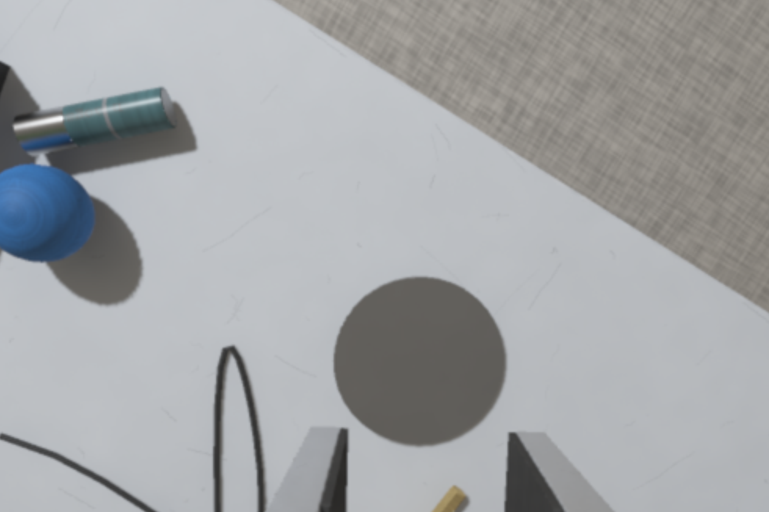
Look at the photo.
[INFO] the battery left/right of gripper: left
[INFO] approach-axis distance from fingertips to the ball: 0.112 metres
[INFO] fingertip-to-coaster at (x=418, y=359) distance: 0.160 metres
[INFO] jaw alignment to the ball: 0.153 metres left, 0.065 metres up
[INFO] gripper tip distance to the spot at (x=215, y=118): 0.211 metres
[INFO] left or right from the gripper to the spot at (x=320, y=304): left
